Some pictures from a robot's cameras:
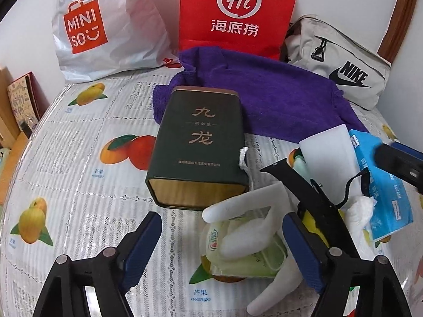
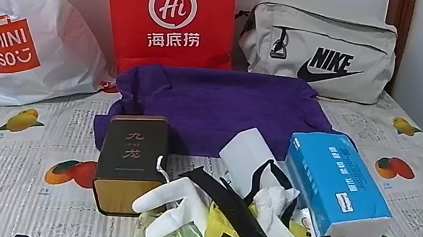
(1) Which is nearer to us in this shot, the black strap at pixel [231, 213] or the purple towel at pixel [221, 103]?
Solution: Going with the black strap.
